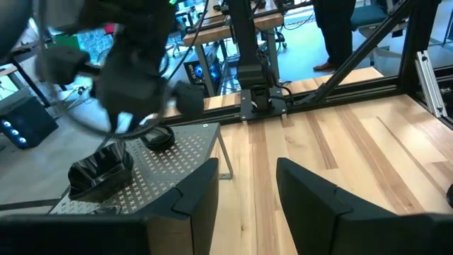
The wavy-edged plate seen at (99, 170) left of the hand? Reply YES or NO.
YES
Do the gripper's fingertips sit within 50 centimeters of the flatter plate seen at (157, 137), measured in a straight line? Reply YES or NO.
YES
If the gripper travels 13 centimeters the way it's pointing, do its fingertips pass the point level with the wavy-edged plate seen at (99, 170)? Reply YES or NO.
NO
